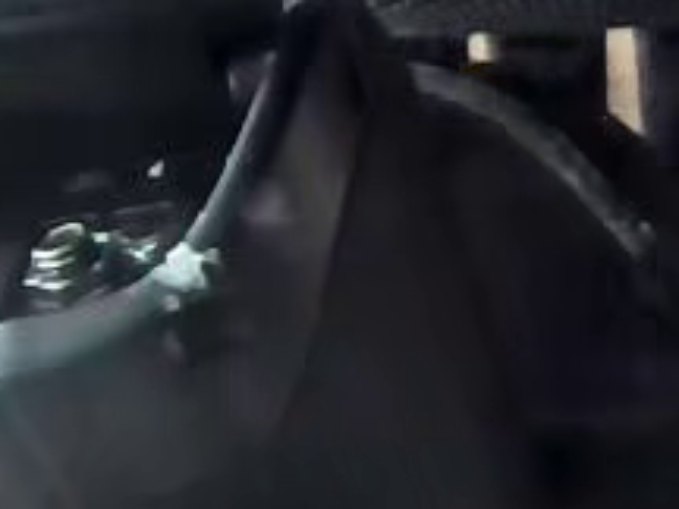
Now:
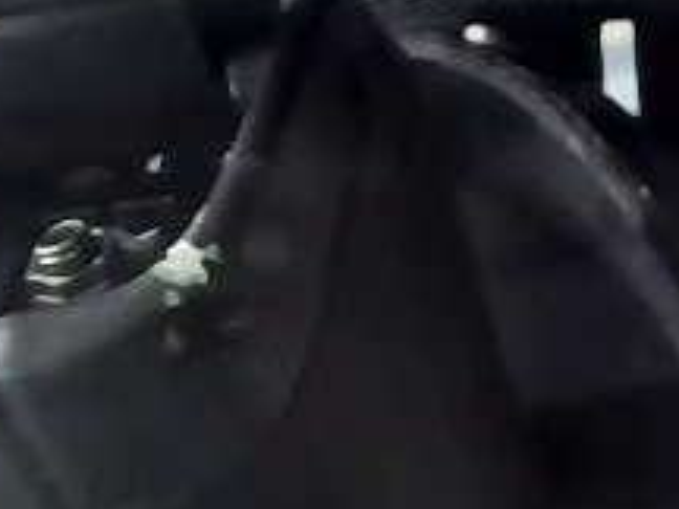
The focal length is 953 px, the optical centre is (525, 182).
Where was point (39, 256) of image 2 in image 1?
on the gripper
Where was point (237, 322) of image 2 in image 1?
on the gripper
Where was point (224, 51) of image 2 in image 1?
on the gripper
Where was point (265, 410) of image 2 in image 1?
on the gripper
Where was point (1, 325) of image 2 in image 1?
on the gripper
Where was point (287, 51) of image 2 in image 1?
on the gripper
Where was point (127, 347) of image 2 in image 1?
on the gripper
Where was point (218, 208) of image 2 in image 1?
on the gripper
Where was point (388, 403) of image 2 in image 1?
on the gripper
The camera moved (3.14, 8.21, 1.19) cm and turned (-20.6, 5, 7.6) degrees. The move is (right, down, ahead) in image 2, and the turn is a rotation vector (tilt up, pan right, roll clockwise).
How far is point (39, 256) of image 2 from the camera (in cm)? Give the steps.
Match in image 1: it moves with the camera, so can't triangulate
Depth by eye ≈ 6.8 cm
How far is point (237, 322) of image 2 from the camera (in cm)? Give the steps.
Match in image 1: it moves with the camera, so can't triangulate
Depth by eye ≈ 6.2 cm
